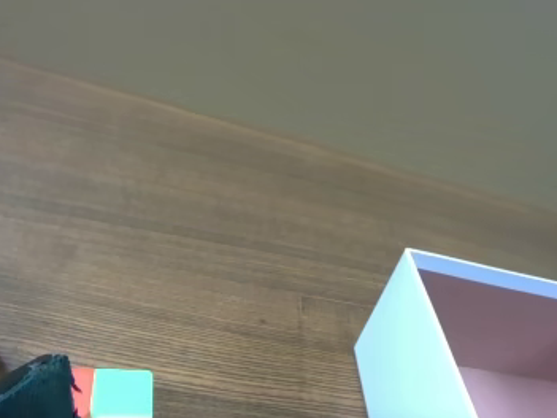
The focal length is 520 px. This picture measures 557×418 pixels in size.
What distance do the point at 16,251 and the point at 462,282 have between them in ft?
0.947

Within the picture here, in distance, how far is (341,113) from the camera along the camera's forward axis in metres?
0.620

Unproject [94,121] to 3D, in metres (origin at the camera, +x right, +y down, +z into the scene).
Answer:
(-0.181, -0.087, 0.526)

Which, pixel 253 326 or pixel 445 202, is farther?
pixel 445 202

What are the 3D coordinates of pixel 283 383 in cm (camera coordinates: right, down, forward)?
(0.4, 10.7, 31.9)

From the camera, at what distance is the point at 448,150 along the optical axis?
644 mm

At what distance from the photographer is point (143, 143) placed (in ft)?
1.700

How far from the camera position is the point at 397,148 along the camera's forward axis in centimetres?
64.4

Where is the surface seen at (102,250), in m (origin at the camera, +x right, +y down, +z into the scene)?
(-0.122, 0.029, 0.373)

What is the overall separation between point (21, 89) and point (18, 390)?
0.525 metres

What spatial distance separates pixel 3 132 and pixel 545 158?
616mm

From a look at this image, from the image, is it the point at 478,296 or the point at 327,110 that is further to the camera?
the point at 327,110

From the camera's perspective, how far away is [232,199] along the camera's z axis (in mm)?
480

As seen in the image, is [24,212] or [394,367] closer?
[394,367]

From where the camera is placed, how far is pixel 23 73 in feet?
1.865

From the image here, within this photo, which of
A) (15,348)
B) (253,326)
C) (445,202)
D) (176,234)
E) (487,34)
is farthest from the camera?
(445,202)

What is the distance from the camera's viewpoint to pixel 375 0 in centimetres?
54.8

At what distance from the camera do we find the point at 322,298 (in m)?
0.397

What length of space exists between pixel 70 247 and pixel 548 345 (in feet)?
1.136

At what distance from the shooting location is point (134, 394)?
22.8cm

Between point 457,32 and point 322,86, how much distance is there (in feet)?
0.541

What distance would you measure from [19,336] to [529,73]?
578 mm

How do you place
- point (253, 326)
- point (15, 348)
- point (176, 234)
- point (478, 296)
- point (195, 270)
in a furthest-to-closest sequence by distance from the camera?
point (176, 234) > point (195, 270) > point (253, 326) > point (478, 296) > point (15, 348)
